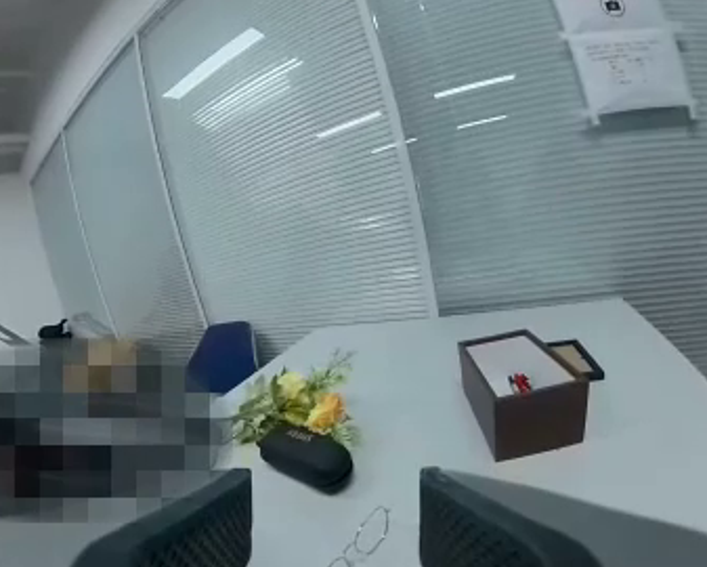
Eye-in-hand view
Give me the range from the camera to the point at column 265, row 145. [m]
1.127 m or so.
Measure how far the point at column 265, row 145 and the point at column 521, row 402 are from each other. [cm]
Straight line: 114.9 cm.
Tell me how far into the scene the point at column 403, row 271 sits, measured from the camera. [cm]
Around 102.4 cm.
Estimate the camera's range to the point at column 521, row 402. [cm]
The camera is 34.4 cm from the point at column 521, row 402.
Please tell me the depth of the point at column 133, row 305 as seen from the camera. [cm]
I'd say 177.1 cm.
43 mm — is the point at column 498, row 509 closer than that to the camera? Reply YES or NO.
NO
